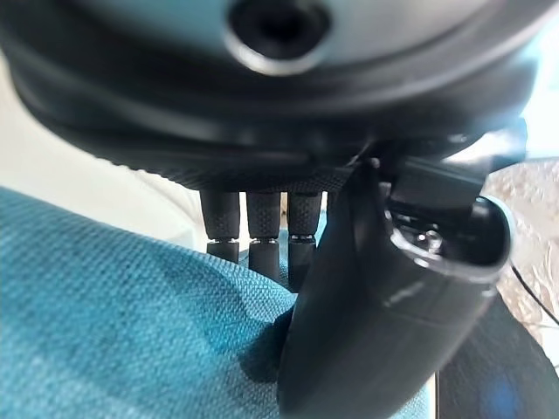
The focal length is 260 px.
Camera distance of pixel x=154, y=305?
0.074 metres.

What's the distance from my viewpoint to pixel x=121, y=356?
0.068 metres.

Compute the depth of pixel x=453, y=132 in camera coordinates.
0.055 metres.

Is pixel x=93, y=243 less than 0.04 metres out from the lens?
No.

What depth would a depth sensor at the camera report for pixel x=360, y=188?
0.063 metres.

